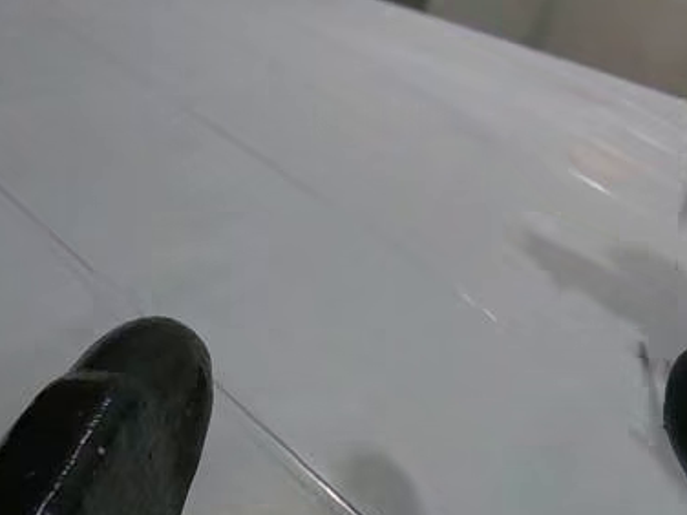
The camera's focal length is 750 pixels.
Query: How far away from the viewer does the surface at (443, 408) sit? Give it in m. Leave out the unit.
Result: 0.199
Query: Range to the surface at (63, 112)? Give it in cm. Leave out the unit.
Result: 29.1
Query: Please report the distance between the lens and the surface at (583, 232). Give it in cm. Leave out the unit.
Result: 36.0
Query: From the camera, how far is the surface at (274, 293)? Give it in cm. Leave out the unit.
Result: 22.4
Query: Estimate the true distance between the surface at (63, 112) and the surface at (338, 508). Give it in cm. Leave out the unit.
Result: 20.1
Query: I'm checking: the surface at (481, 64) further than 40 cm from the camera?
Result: yes
